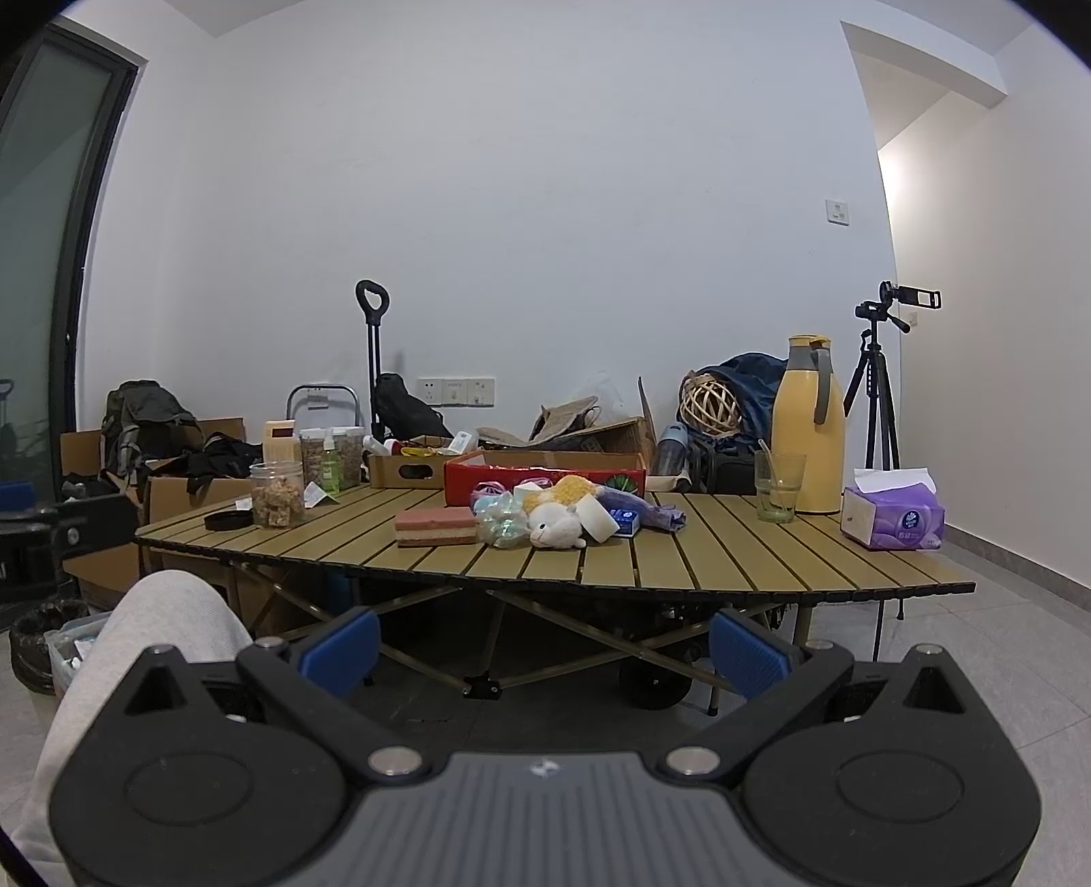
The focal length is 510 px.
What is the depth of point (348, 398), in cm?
162.1
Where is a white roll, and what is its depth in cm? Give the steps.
Location: (599, 517)
Edges: (578, 501), (610, 536)
Apparent size = √((610 - 578)² + (536 - 501)²) = 47 px
Actual size ≈ 5.8 cm
Distance = focal length · actual size / apparent size = 510 · 5.8 / 47 = 62.9 cm
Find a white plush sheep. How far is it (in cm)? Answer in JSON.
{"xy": [558, 529], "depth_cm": 59.9}
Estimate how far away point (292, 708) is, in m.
0.064
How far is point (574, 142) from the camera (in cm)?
141.0
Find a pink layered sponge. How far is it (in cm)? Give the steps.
Location: (437, 527)
Edges: (394, 528), (476, 524)
Apparent size = √((476 - 394)² + (528 - 524)²) = 82 px
Actual size ≈ 10.1 cm
Distance = focal length · actual size / apparent size = 510 · 10.1 / 82 = 62.8 cm
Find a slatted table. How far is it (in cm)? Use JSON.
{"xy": [716, 553], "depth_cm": 58.9}
